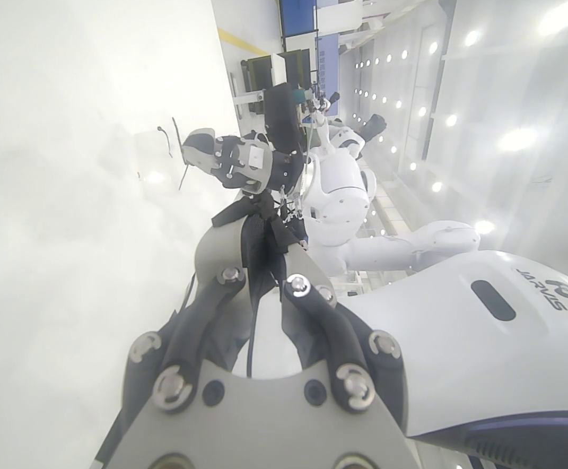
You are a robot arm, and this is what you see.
Under 5ft from the camera, point (294, 55)?
Answer:
nope
depth from camera for point (331, 374)
(Unit: feet)
Answer:
around 0.2ft
Can you tell how far point (359, 76) is from the camera? (Unit: feet)
Answer:
around 18.3ft
